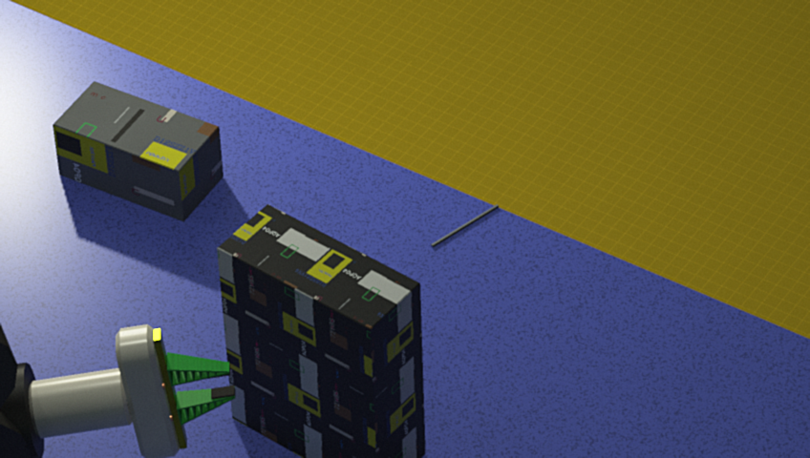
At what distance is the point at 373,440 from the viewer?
8.769ft

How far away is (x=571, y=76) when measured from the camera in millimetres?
4378

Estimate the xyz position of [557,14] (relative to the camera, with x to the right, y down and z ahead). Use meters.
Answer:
(0.211, -0.298, 4.475)

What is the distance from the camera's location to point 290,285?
2.619 meters

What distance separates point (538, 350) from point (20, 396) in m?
0.492

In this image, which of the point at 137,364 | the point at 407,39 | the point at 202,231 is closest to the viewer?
the point at 137,364

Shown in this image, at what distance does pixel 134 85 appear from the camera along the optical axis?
10.241 ft

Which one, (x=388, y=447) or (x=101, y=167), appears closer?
(x=388, y=447)

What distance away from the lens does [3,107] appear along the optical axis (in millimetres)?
3103

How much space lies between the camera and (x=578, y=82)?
4.369m

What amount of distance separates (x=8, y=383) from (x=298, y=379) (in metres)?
0.313

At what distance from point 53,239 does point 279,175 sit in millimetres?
221

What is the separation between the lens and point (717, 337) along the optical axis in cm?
285.4

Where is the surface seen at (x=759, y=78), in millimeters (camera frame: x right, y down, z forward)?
(480, -204, 4366)

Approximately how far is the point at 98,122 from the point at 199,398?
433 millimetres

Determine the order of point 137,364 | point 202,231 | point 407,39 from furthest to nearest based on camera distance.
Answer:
point 407,39 > point 202,231 > point 137,364

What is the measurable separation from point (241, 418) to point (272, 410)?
50 mm

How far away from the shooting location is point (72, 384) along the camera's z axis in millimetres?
2625

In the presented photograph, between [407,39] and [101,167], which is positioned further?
[407,39]

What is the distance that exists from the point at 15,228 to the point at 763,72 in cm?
164.5

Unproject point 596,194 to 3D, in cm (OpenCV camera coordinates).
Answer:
(25.0, -4.5, 420.7)

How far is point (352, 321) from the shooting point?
2.590 meters
